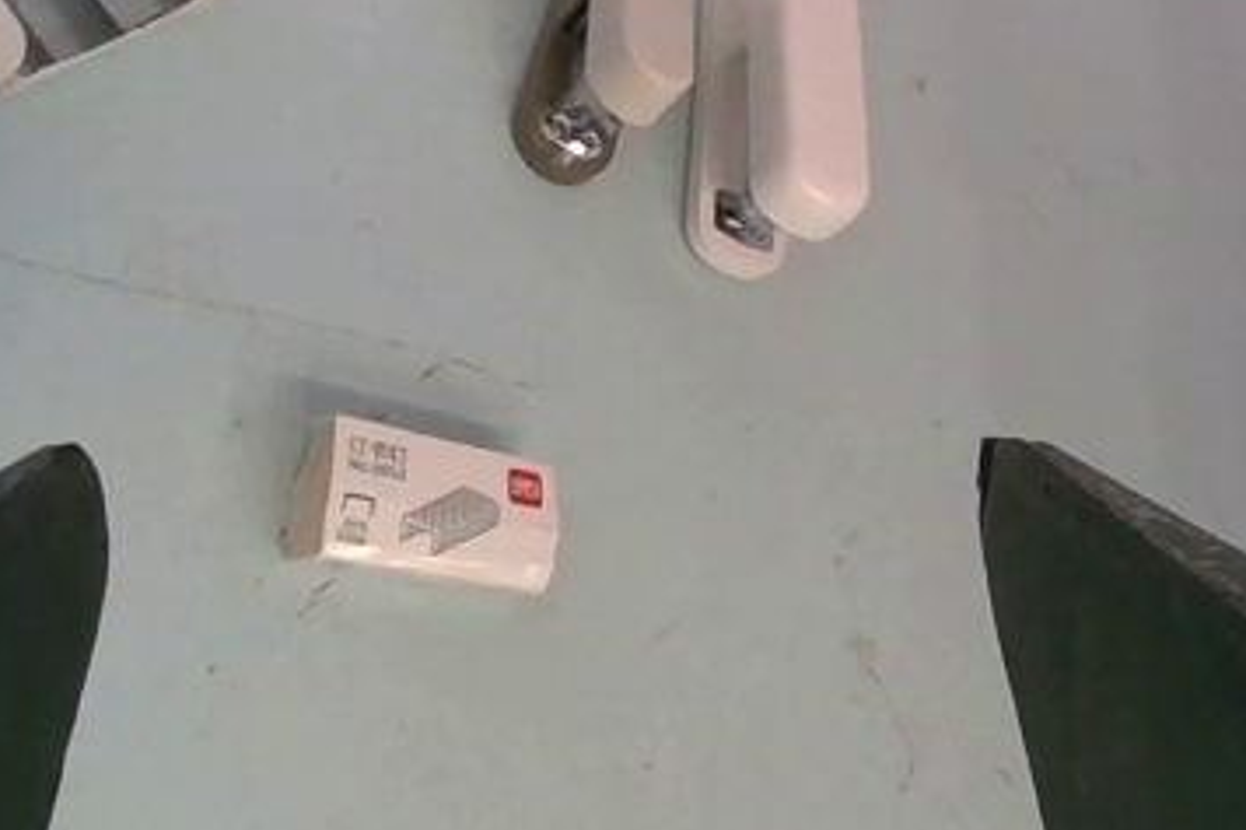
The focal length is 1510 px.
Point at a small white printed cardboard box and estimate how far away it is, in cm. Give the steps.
Position in the image: (421, 506)
Opposite edges: (297, 483), (556, 522)
Size in pixels = sqrt((556 - 297)^2 + (522 - 483)^2) = 262 px
Physical size: about 5.7 cm
Depth = focal length * physical size / size in pixels = 1510 * 5.7 / 262 = 32.9 cm
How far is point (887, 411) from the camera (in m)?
0.423
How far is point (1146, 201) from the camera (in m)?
0.527
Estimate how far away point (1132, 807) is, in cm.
11.2
